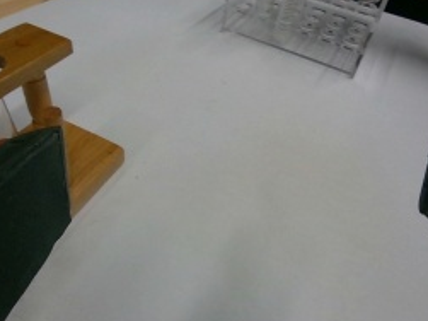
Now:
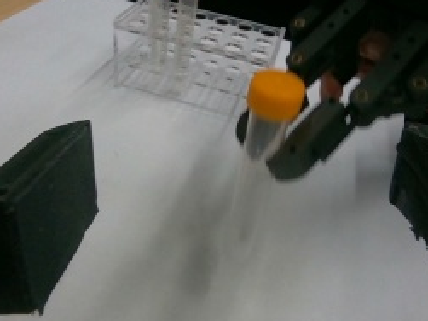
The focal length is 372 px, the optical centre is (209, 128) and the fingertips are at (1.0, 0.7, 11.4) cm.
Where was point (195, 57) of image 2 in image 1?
[303, 6]
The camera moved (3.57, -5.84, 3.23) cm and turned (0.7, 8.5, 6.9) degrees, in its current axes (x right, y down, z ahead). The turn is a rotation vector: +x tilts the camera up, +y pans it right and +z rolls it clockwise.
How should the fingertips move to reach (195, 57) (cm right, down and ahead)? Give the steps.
Match in image 1: (303, 6)
Lens distortion: small
Without the rotation = (303, 6) rotated by (-0.7, -8.5, -6.9) degrees = (231, 7)
Parallax in y = 7 - 57 = -50 px
Pixels from centre = 7 - 128 = -121 px
Depth = (focal length * move down - pixels from centre * move ahead) / parallax = (372 * (-5.84) - (-121) * 3.23) / (-50) = (-2172.48 - (-390.83)) / (-50) = -1781.65 / (-50) = 35.6 cm
Right of the camera = (x - centre x) * depth / focal length = (195 - 209) * 35.6 / 372 = -1.3 cm
Down from the camera = (y - centre y) * depth / focal length = (57 - 128) * 35.6 / 372 = -6.8 cm
From the fingertips = (right, down, depth) - fingertips = (-1.3, -6.8, 35.6) - (1.0, 0.7, 11.4) = (-2.3, -7.5, 24.2) cm
Would the fingertips close on that exact spot? no
